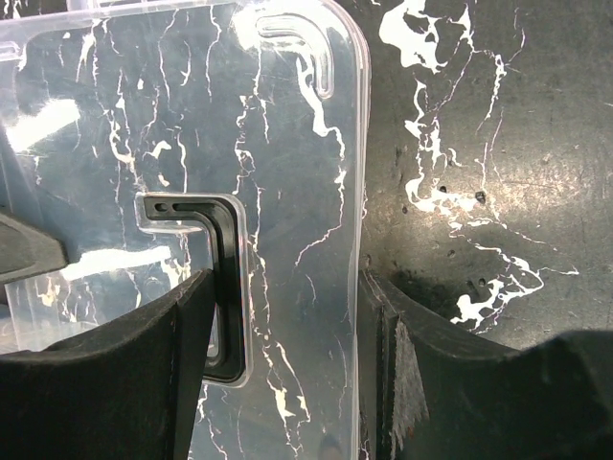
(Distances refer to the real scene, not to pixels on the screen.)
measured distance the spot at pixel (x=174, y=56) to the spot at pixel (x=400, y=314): 0.22 meters
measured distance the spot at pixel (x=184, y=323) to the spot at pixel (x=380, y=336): 0.05 meters
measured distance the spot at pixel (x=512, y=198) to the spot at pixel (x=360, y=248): 0.07 meters
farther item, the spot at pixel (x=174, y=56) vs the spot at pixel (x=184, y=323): the spot at pixel (x=174, y=56)
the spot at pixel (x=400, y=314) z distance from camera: 0.09 meters
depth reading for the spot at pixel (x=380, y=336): 0.10 meters
